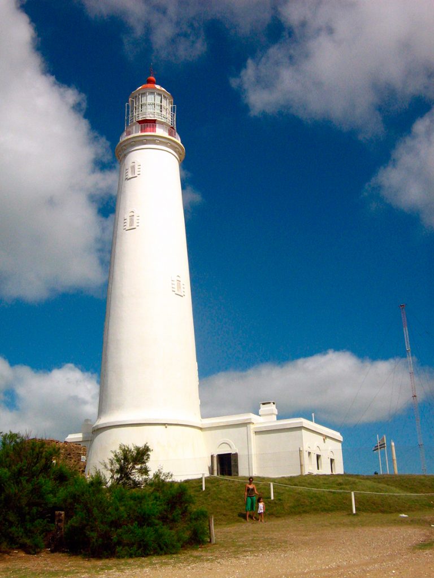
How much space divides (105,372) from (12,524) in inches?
480

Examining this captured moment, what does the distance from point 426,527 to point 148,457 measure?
8.35 metres

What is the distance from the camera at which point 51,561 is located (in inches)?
529

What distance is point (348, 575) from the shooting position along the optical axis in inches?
394

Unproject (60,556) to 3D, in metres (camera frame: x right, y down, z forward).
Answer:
(-3.74, 6.38, 14.07)

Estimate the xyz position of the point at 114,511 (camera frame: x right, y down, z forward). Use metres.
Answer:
(-2.39, 5.19, 13.76)

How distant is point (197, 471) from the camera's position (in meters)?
26.4

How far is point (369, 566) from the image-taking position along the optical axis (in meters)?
10.8

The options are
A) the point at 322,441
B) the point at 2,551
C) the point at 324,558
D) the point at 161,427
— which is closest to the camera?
the point at 324,558

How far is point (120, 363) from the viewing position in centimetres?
2606

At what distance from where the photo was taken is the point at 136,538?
13.5 m

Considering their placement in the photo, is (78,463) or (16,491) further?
(78,463)

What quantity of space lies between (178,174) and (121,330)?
8815mm

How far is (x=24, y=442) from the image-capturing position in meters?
16.5

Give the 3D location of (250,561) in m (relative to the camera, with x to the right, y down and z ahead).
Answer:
(0.69, 5.58, 12.09)

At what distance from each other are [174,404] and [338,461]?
1090cm

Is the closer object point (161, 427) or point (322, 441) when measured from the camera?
point (161, 427)

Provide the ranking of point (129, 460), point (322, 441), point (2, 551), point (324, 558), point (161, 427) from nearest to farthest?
point (324, 558) → point (2, 551) → point (129, 460) → point (161, 427) → point (322, 441)

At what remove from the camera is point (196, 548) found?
14336 mm

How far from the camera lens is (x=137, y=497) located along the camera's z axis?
14.6 m

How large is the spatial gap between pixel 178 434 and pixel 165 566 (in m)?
13.8

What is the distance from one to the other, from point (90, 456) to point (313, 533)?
12.9 meters

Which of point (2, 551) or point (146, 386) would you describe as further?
point (146, 386)
